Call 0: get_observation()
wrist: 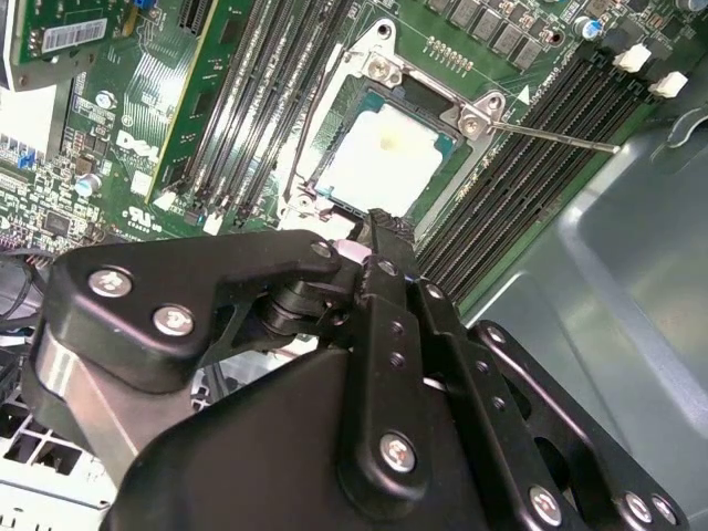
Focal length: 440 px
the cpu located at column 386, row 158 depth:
7.7 inches
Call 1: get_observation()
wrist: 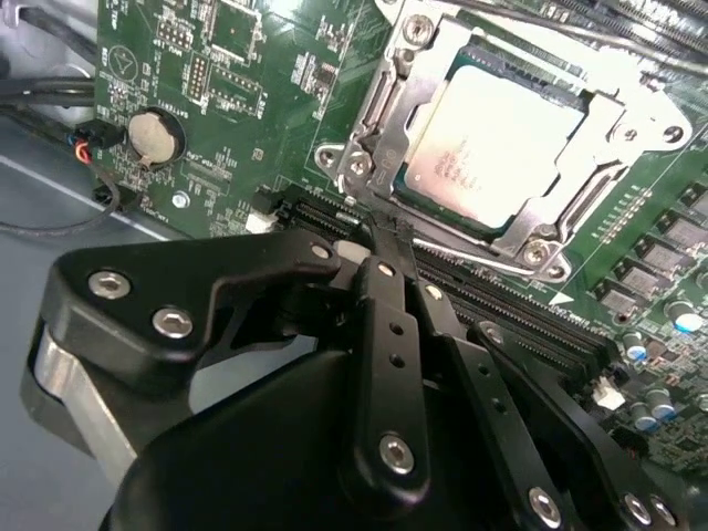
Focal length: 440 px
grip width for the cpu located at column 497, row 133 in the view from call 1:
1.7 inches
